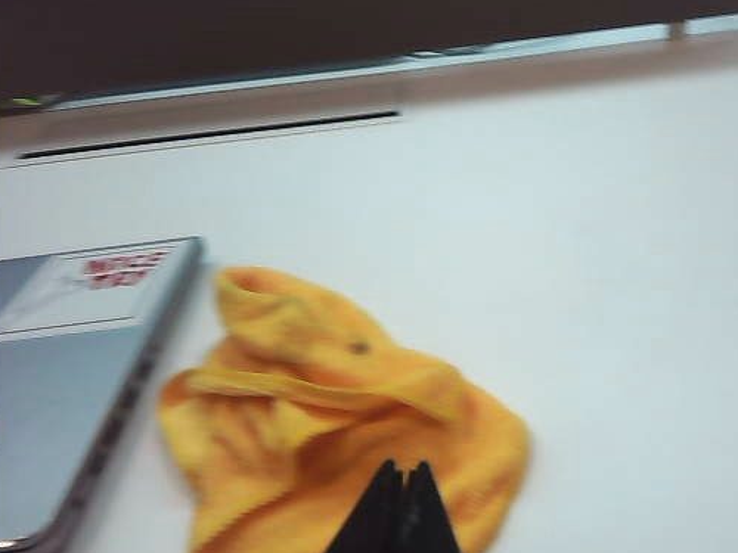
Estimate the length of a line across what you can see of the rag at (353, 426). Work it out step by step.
Physical span ~ 16.7 cm
Edge pixels: (160, 426), (526, 426)
Apparent span = 526 - 160 = 366 px
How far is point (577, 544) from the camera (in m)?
0.25
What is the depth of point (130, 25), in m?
0.70
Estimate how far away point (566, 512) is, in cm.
26.6
